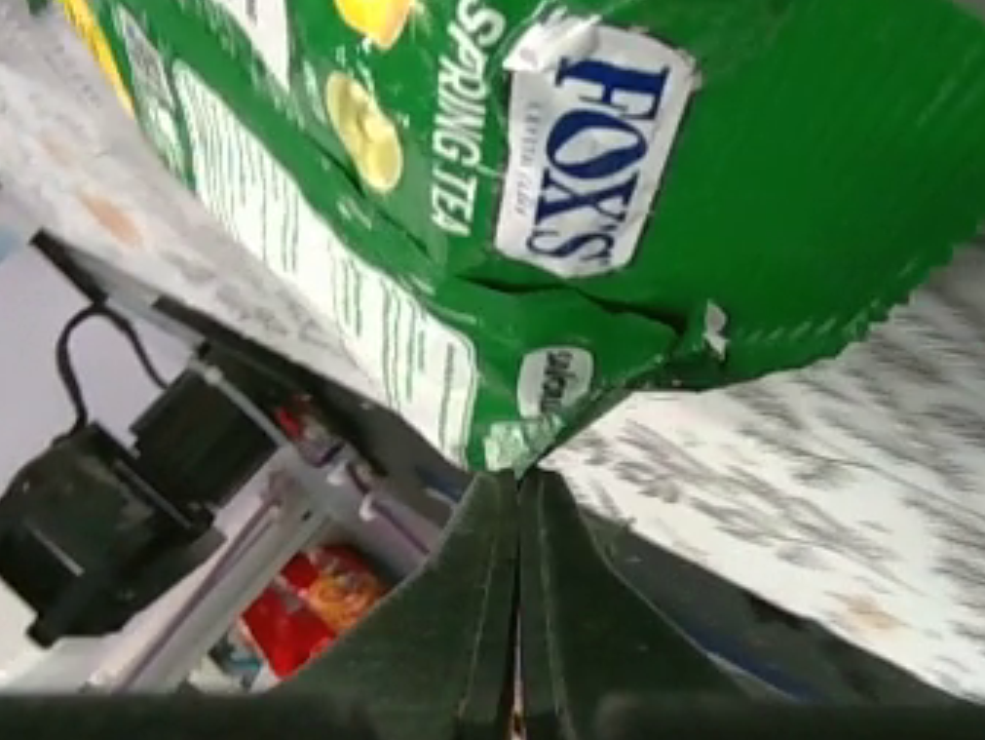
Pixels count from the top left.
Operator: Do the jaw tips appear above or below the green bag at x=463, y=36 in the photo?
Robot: The jaw tips appear below the green bag at x=463, y=36 in the photo.
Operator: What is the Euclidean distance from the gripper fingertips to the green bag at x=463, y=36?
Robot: The green bag at x=463, y=36 is 7.0 centimeters away.
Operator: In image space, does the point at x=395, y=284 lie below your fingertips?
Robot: No.
